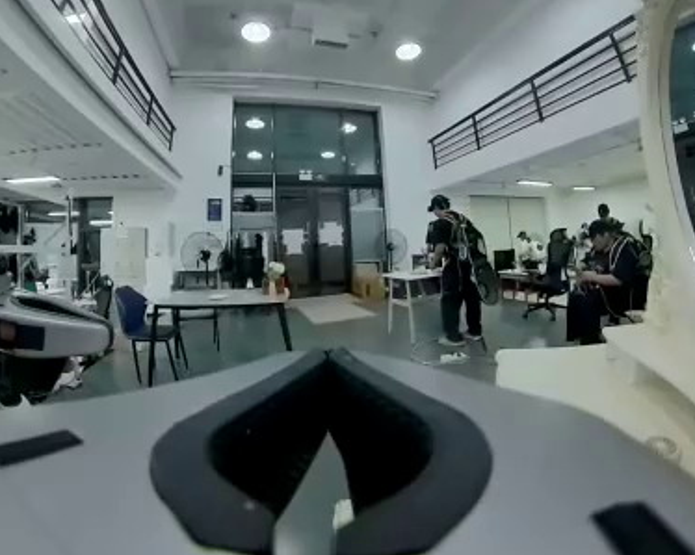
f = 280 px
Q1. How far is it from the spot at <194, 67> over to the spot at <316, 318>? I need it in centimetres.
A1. Around 583.1 centimetres.

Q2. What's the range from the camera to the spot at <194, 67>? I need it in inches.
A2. It's 176.2 inches away.

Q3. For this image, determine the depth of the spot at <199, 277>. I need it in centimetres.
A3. That's 497.0 centimetres.

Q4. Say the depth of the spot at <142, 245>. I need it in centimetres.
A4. Close to 443.6 centimetres.

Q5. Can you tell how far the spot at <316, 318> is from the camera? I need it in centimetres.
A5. Approximately 439.1 centimetres.

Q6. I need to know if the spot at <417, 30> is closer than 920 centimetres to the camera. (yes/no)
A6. Yes.

